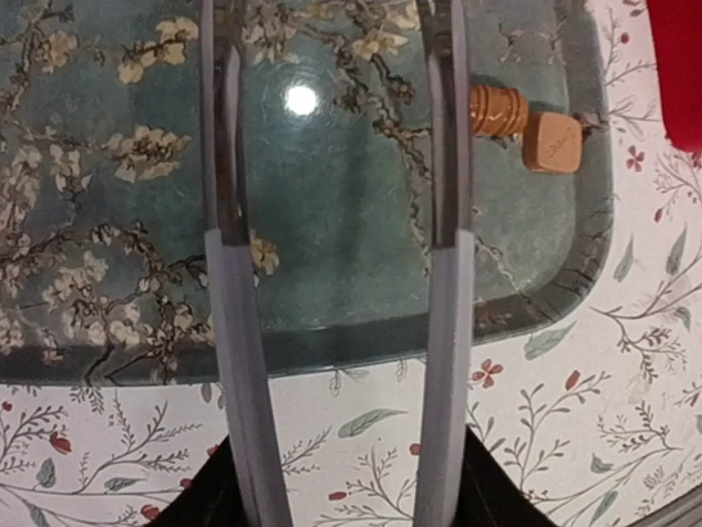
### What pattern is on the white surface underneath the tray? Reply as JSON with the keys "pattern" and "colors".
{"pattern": "leafy sprigs with small flowers", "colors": ["red", "grey-green", "brown"]}

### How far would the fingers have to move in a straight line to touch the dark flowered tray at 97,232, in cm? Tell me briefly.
Measured from the fingertips, the dark flowered tray at 97,232 is 12.1 cm away.

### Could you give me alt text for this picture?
Two gripper fingers reach over a blossom-patterned tray holding two small orange-brown objects.

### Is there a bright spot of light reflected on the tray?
Yes, there is.

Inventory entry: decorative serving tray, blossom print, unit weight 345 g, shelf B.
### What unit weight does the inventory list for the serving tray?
The inventory lists a unit weight of 345 g for the serving tray.

